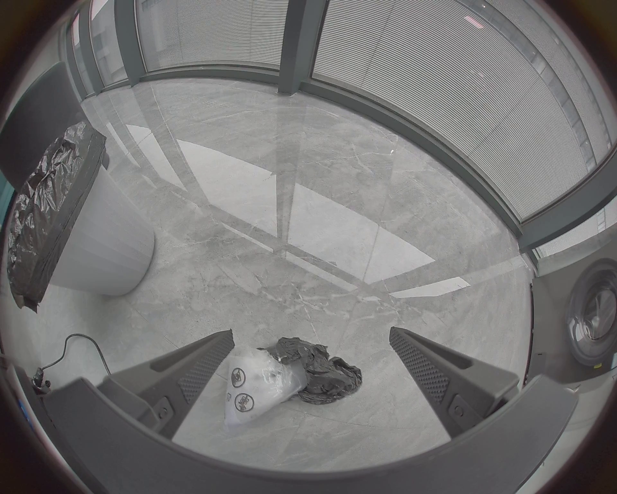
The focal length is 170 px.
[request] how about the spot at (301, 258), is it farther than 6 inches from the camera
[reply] Yes.
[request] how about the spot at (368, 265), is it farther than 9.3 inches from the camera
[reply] Yes.
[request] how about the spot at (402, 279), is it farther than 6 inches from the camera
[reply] Yes.
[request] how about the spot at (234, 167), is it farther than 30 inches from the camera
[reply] No.
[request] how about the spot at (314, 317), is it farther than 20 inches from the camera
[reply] No.
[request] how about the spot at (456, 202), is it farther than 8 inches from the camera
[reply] Yes.
